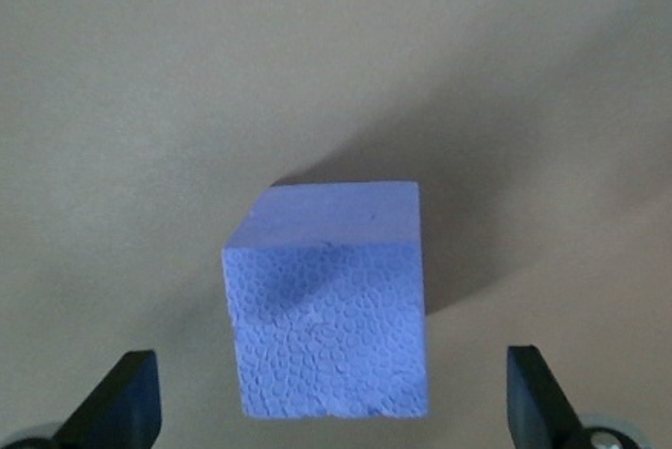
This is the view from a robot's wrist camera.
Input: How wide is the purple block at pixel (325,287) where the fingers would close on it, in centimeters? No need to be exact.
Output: about 5 cm
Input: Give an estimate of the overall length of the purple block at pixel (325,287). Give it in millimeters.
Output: about 78 mm
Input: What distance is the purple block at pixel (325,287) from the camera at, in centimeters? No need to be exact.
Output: about 16 cm
